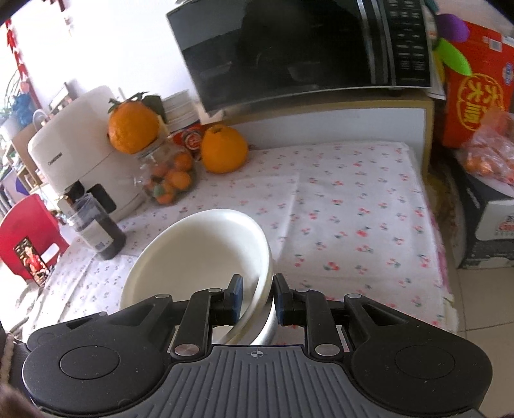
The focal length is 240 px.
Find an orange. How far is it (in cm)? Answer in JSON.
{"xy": [224, 147], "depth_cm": 42.9}
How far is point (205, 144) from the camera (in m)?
0.43
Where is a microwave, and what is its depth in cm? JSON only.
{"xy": [245, 51], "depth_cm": 34.2}
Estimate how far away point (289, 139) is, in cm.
49.0
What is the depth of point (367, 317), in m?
0.07
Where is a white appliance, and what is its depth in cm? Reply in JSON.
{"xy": [72, 150], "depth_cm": 35.0}
